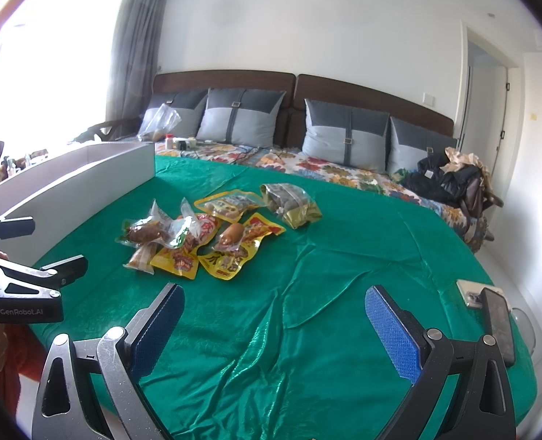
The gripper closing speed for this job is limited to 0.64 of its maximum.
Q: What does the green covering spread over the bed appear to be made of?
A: Smooth, wrinkled fabric
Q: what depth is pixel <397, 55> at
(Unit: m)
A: Approx. 1.18 metres.
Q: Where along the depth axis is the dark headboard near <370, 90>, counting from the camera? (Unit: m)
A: Approx. 1.31 metres.
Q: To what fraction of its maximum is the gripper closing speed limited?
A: 0.64 of its maximum
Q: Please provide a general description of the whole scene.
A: The photo shows a bedroom with a large bed covered by a green sheet, with grey pillows propped against the headboard. A cluster of packaged items lies on the bed, and a white box-like container stands at the left. Dark robotic gripper parts are visible along the lower and left edges of the photo.
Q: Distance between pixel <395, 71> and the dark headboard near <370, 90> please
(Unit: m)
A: Approx. 0.32 metres.
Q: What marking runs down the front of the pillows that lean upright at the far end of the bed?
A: Each of these pillows has a dark vertical band down its front.
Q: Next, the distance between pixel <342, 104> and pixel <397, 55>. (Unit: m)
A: Approx. 0.69 metres.
